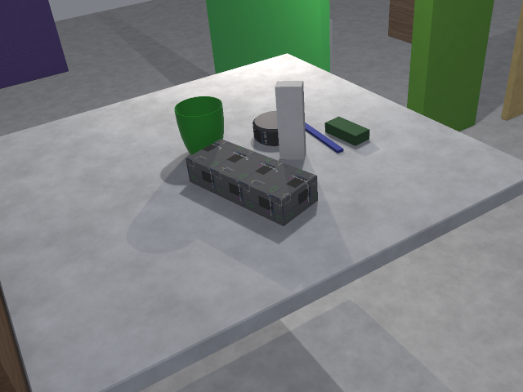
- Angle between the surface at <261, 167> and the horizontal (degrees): 0°
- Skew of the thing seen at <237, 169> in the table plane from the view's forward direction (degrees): 45°
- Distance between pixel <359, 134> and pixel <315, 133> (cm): 8.7 cm
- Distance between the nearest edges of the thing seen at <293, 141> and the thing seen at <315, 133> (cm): 4.4 cm
